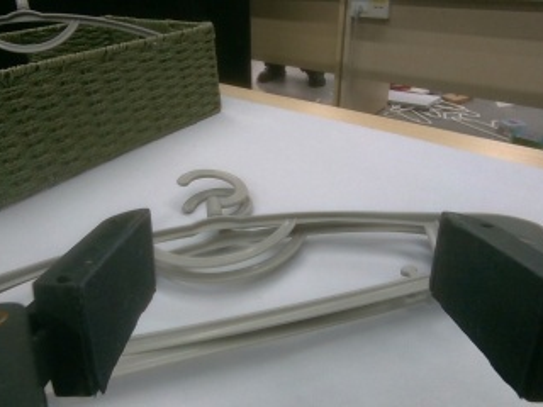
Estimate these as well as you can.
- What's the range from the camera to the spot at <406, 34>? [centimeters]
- 150.8 centimeters
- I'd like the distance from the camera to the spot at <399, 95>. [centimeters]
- 222.6 centimeters
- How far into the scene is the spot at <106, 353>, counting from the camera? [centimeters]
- 7.0 centimeters
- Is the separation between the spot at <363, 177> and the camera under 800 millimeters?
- yes
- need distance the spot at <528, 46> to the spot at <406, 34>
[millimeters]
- 428 millimeters
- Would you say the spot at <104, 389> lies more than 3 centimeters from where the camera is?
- yes
